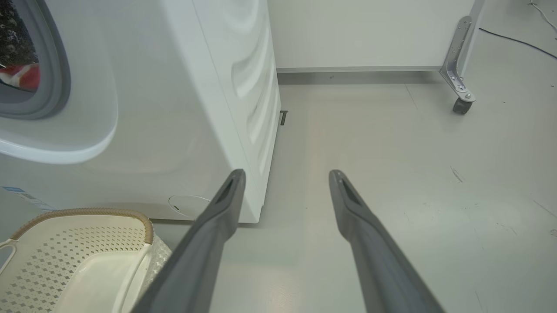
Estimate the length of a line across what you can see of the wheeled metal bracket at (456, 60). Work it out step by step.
Physical size ≈ 24.8 cm
Edge pixels: (455, 30), (459, 113)
Size in the image = sqrt((459 - 455)^2 + (113 - 30)^2) = 83 px
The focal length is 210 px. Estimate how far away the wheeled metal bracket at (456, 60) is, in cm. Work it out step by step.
Depth = focal length * physical size / size in the image = 210 * 24.8 / 83 = 62.7 cm
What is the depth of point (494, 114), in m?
0.608
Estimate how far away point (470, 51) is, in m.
0.669
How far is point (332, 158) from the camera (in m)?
0.563
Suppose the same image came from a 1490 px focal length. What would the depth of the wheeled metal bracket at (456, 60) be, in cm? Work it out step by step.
Depth = focal length * physical size / size in the image = 1490 * 24.8 / 83 = 445.2 cm
